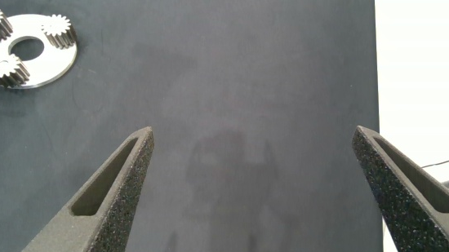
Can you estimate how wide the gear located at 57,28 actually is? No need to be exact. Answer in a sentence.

The gear located at 57,28 measures 4 centimetres across.

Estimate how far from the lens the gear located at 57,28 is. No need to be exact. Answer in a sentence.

The gear located at 57,28 sits 39 centimetres from the camera.

